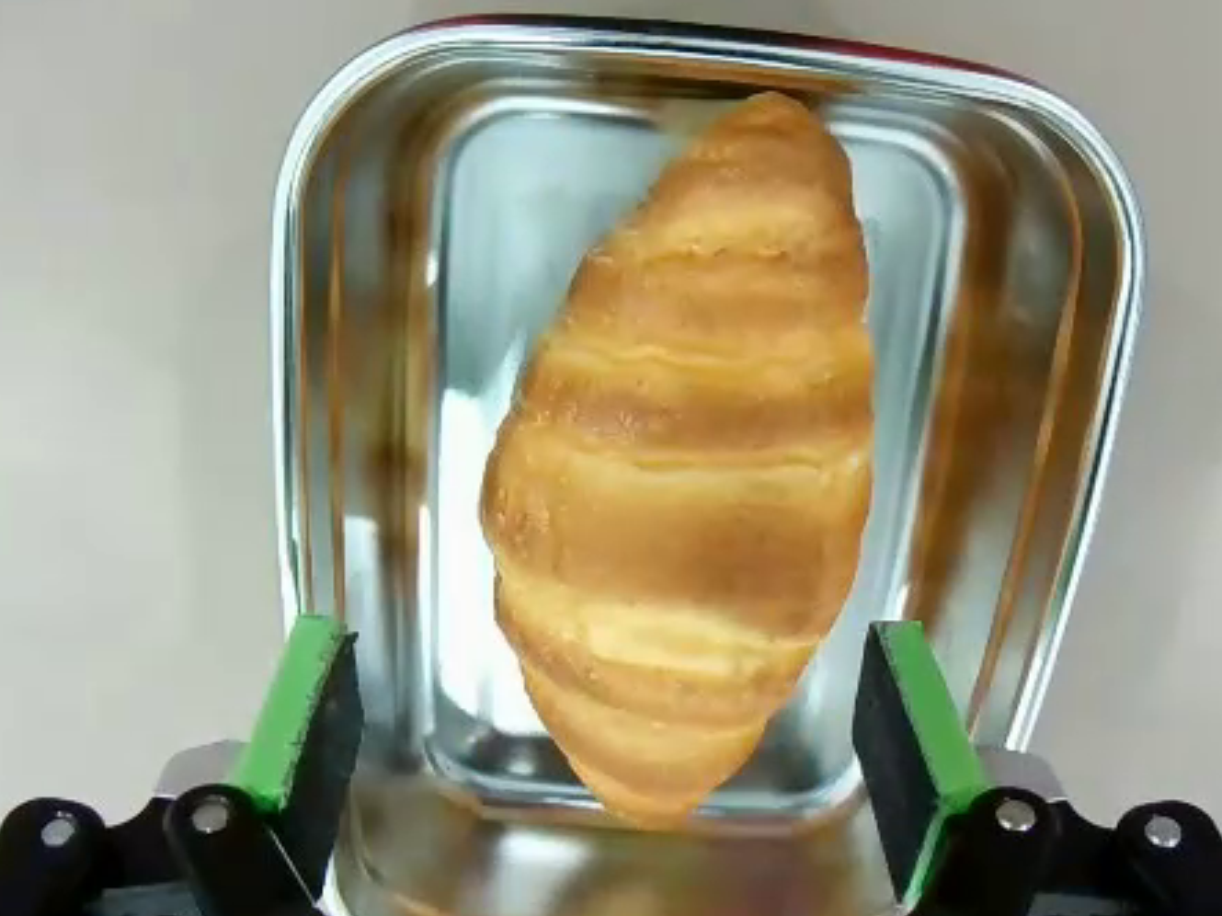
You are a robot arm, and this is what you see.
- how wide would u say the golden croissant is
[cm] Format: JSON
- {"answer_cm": 6}
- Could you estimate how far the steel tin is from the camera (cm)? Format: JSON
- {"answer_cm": 16}
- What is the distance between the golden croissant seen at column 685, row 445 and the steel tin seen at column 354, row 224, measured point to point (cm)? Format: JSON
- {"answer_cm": 6}
